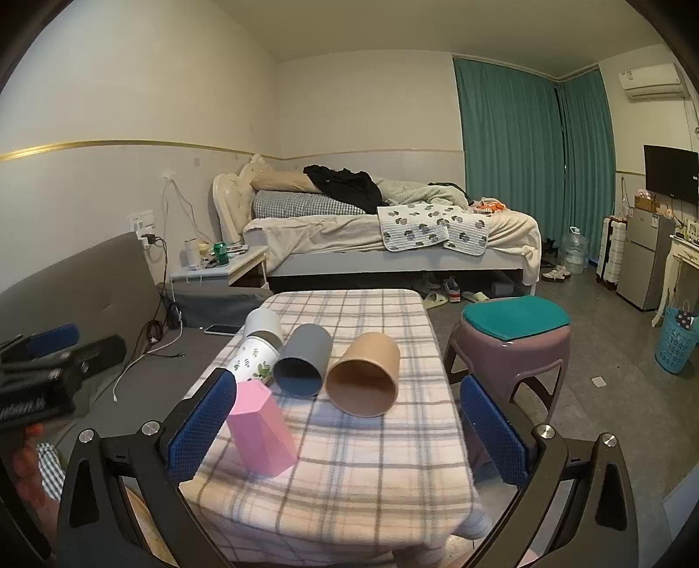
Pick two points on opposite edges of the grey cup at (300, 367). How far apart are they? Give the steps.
Physical size: about 11.0 cm
Opposite edges: (291, 395), (315, 324)
Size in pixels = sqrt((315 - 291)^2 + (395 - 324)^2) = 75 px
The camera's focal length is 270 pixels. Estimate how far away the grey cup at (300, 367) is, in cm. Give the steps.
Depth = focal length * physical size / size in pixels = 270 * 11.0 / 75 = 39.6 cm
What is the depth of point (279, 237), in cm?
160.7
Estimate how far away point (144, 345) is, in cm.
78.7
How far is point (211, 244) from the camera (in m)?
1.527
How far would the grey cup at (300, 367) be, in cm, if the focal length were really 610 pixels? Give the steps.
Depth = focal length * physical size / size in pixels = 610 * 11.0 / 75 = 89.5 cm
